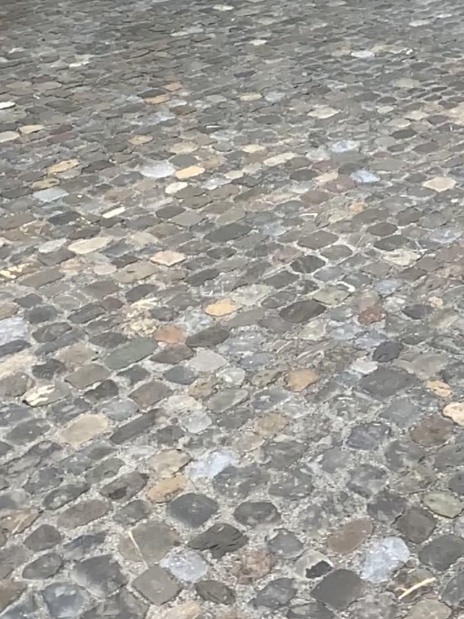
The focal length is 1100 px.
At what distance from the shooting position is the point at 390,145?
410cm

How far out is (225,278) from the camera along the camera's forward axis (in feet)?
10.4

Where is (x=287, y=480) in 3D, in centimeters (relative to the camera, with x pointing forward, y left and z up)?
(236, -12, -36)

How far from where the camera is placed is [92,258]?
331 centimetres

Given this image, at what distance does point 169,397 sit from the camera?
2.65 metres

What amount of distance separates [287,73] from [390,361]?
2.43m

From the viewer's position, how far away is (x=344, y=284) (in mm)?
3118

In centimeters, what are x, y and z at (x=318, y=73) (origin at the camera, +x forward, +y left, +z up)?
(486, -39, 106)

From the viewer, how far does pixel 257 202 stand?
365cm

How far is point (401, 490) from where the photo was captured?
2307mm

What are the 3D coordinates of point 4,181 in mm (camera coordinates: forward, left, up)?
(3872, 795, 450)

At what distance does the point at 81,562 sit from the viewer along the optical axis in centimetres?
215

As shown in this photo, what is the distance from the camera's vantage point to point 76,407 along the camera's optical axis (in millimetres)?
2617
